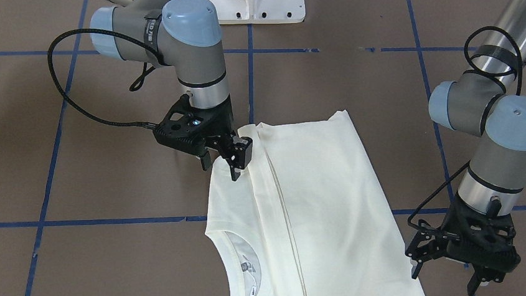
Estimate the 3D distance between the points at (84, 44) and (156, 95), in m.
0.221
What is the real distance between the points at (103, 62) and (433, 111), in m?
0.715
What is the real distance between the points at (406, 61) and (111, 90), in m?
0.673
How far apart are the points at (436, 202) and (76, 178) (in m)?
0.719
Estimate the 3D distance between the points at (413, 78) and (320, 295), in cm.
53.3
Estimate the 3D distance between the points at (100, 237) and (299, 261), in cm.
37.6
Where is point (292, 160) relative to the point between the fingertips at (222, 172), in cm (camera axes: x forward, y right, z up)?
5.2, 13.4, 2.4
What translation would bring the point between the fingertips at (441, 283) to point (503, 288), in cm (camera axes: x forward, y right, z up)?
9.3, 15.0, -3.6
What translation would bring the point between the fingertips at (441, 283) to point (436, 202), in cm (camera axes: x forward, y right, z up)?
15.9, 4.9, 11.7
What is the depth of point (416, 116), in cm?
94.5
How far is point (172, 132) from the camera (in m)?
0.646
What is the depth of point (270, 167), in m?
0.855
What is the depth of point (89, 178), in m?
0.850
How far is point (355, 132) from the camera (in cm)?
90.7
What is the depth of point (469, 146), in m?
0.919
